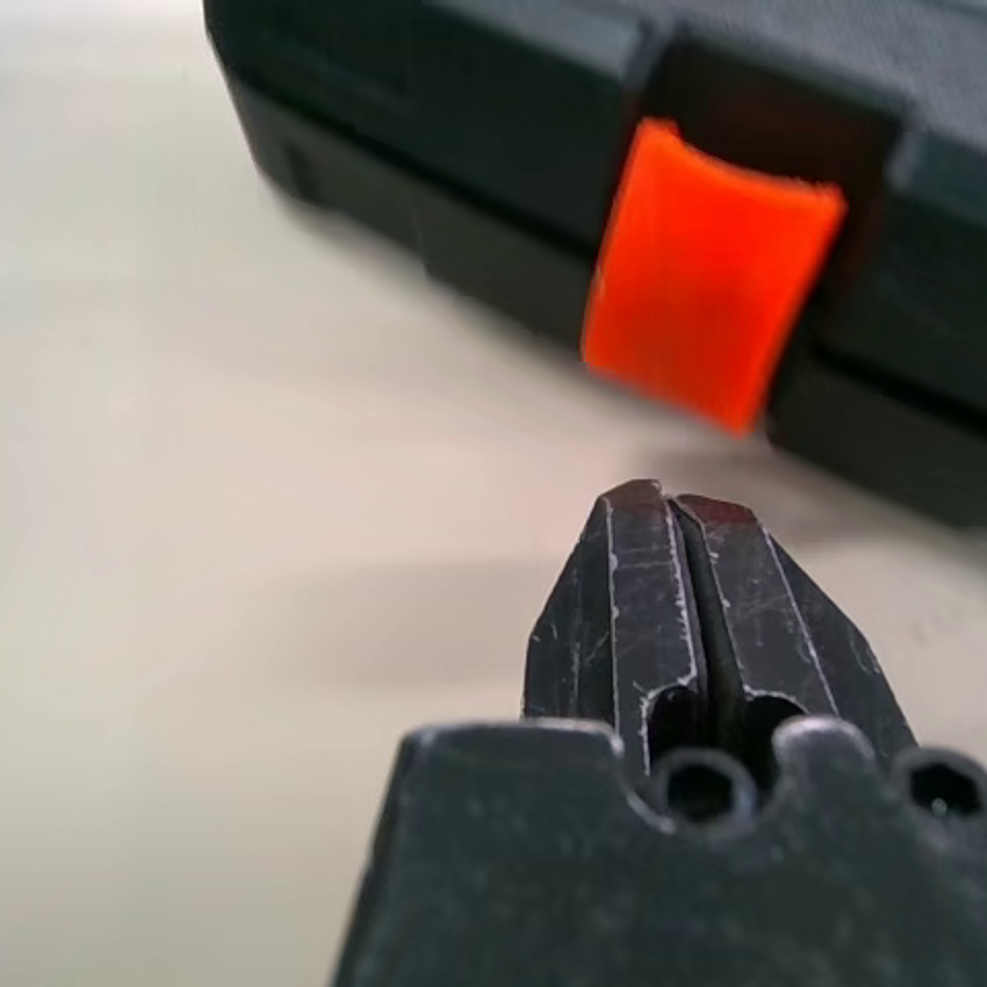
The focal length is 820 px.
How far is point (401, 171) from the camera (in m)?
0.14
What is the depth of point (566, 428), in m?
0.14
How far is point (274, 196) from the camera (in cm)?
17.6
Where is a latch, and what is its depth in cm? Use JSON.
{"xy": [710, 272], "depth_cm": 11.0}
